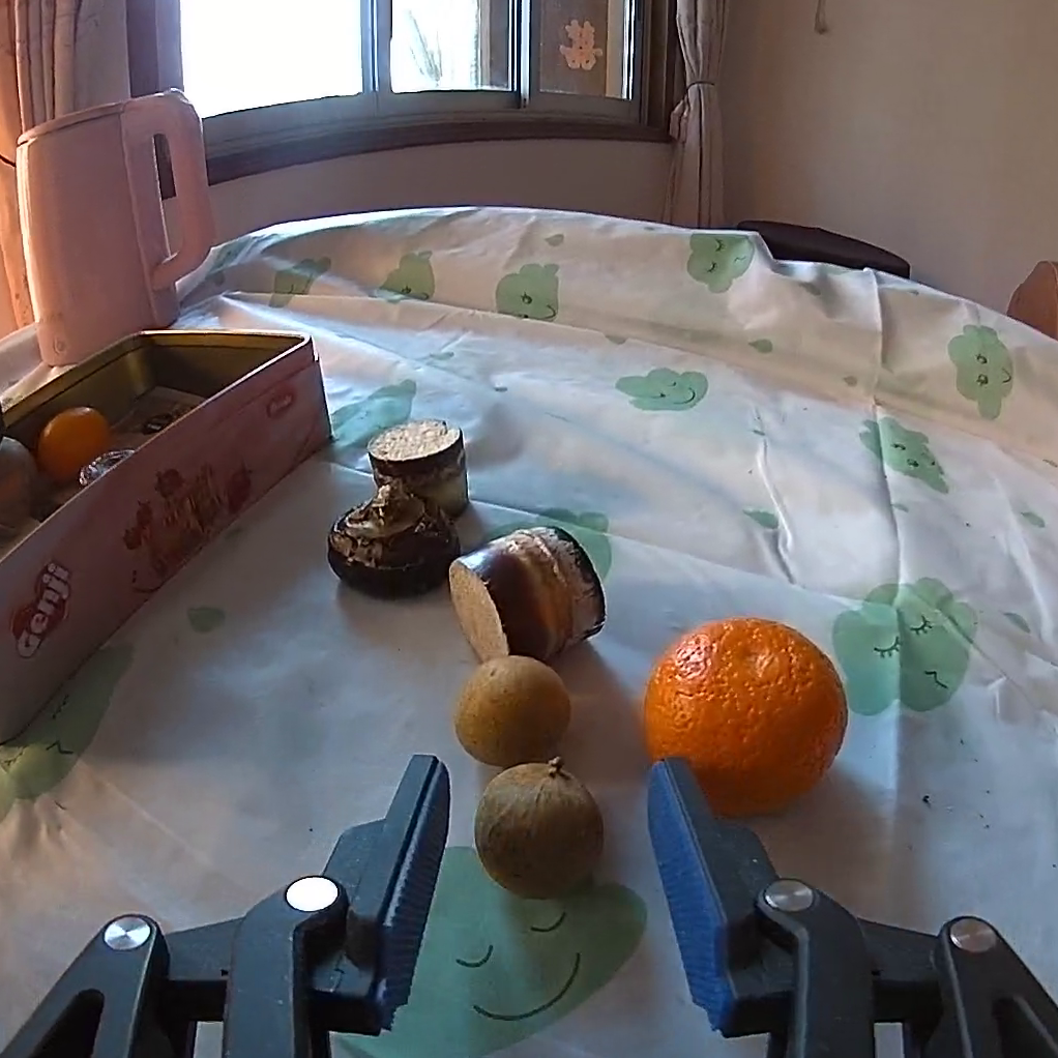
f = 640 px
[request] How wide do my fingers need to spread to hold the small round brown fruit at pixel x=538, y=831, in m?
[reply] Looks like 0.025 metres.
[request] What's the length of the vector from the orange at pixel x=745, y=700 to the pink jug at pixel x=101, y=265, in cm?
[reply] approx 53.6 centimetres
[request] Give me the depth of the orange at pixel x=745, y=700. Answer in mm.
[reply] Roughly 123 millimetres from the viewpoint.
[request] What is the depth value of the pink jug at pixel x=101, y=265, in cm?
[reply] It's about 35.6 centimetres away.
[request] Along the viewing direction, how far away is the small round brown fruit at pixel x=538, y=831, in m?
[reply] 0.114 metres, roughly.
